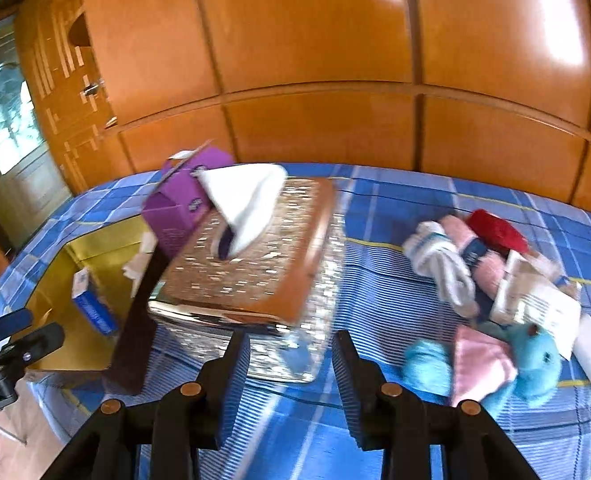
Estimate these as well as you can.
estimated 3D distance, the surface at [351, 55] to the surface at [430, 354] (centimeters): 45
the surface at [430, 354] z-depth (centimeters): 18
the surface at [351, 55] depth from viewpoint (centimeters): 38
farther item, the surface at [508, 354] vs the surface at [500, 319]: surface at [500, 319]
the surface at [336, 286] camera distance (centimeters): 23
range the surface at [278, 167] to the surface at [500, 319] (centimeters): 25
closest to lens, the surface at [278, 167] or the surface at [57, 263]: surface at [278, 167]
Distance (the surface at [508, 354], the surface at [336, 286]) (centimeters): 16
